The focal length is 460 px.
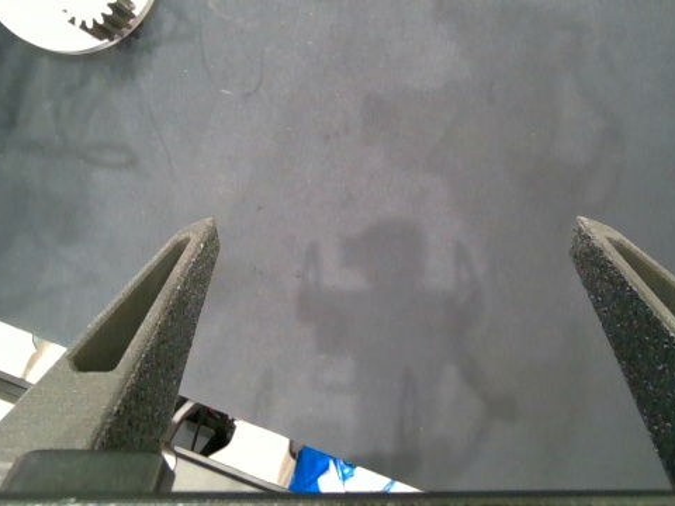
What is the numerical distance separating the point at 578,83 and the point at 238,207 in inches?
10.02

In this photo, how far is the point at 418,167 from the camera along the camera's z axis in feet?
1.060

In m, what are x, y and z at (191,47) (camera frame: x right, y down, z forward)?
(-0.104, -0.148, 0.331)

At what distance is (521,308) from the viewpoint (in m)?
0.325

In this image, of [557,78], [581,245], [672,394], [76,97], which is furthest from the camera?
[76,97]

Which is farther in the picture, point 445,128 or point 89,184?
point 89,184

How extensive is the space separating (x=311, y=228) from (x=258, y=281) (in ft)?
0.186

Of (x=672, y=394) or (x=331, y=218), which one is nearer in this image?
(x=672, y=394)

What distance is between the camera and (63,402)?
7.1 cm

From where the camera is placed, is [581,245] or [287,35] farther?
[287,35]

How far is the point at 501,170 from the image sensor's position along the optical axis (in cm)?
31.8

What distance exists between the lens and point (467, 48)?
313 millimetres

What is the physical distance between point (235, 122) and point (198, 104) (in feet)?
0.099

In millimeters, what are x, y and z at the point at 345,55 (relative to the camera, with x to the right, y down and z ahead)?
(6, -139, 321)

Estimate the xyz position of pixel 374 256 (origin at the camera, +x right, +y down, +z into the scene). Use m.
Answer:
(0.027, 0.003, 0.332)

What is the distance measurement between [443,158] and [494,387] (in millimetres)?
171

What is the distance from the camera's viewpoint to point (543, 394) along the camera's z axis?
1.078ft

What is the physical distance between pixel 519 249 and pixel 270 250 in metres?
0.180

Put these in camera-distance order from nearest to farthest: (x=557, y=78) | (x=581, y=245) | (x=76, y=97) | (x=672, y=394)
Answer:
(x=672, y=394) < (x=581, y=245) < (x=557, y=78) < (x=76, y=97)

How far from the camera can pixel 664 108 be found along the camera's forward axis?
0.304 metres

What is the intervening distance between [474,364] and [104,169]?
12.21 inches

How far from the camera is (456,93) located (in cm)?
31.6

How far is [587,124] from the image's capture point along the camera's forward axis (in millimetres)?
309
